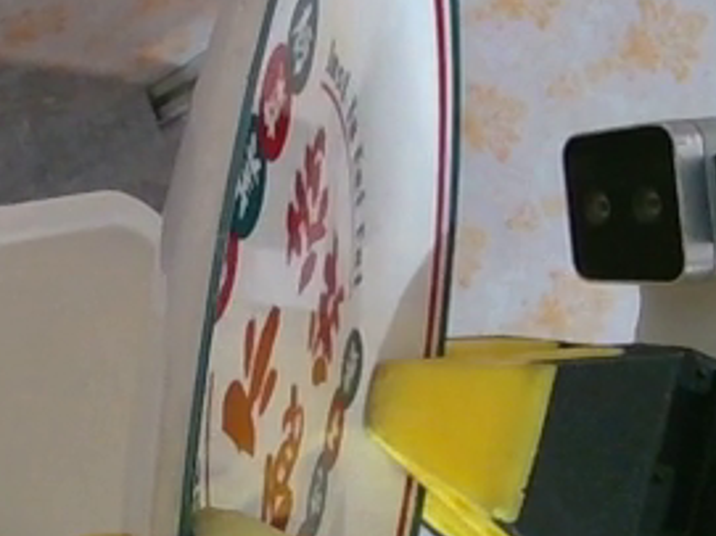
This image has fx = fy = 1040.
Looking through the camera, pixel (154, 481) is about 8 cm away.
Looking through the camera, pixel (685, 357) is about 25 cm away.
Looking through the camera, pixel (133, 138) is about 75 cm away.
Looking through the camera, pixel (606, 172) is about 30 cm away.
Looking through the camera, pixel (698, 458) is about 25 cm away.
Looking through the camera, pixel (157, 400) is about 8 cm away.
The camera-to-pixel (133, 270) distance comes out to 41 cm.
